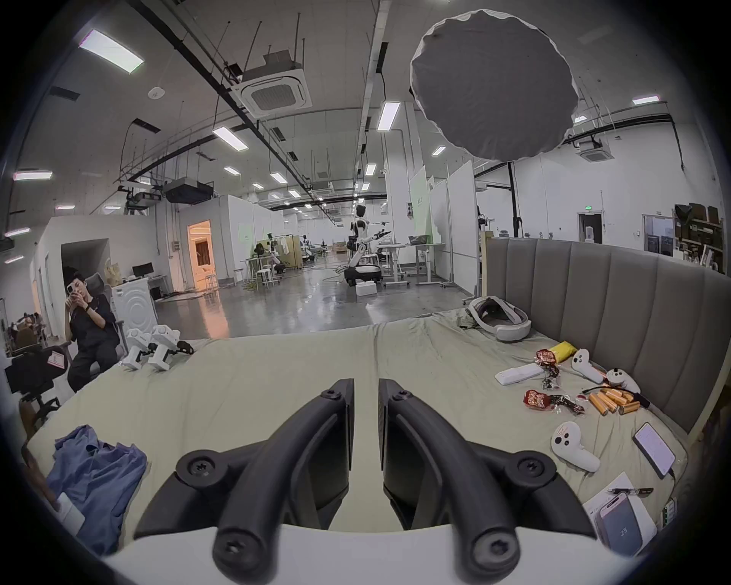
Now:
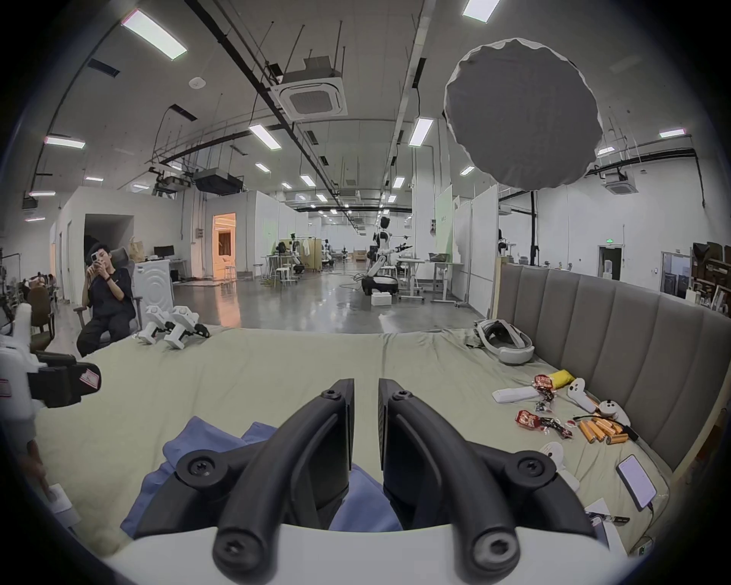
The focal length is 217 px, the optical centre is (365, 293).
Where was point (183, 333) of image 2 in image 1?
[167, 353]
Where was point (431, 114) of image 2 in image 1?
[398, 97]
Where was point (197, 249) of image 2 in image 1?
[175, 263]
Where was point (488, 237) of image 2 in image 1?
[467, 214]
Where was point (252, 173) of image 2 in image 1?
[221, 178]
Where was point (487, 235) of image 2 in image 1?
[466, 212]
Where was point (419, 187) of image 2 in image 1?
[392, 171]
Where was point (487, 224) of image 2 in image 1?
[465, 201]
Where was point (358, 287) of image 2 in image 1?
[342, 279]
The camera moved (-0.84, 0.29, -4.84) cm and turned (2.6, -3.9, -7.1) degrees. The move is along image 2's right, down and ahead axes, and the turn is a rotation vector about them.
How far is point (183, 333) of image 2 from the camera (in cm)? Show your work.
Same point in image 1: (167, 353)
Lens distortion: too large to triangulate
Estimated depth ≈ 74.5 cm
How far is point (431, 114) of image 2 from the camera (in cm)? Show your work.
Same point in image 1: (398, 97)
Lens distortion: too large to triangulate
Estimated depth ≈ 430.6 cm
